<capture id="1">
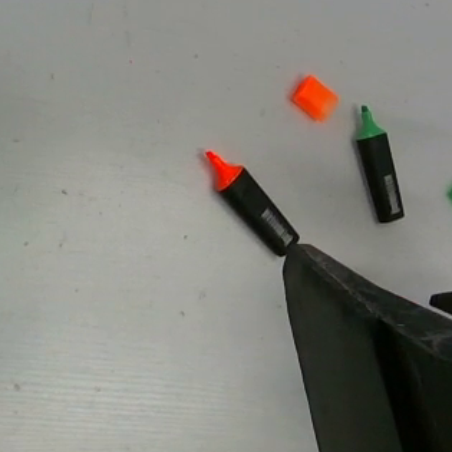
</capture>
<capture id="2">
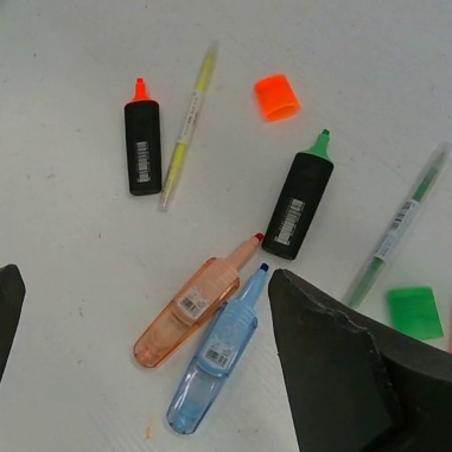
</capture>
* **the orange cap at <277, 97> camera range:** 34.5 centimeters.
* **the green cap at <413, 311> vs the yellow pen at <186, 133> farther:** The yellow pen.
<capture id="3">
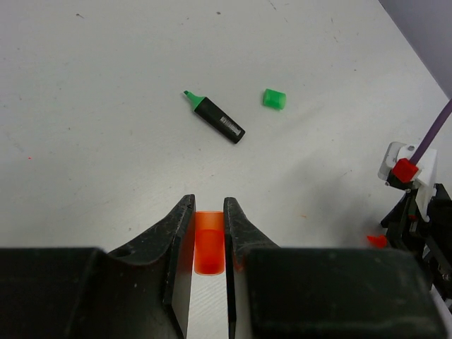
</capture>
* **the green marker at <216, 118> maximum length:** 9.9 centimeters.
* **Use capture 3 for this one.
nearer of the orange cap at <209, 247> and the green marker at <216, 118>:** The orange cap.
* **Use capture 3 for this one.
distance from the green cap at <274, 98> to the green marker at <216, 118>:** 10.4 centimeters.
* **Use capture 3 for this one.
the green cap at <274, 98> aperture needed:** 3.5 centimeters.
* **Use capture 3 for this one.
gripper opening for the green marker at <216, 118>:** 2.6 centimeters.
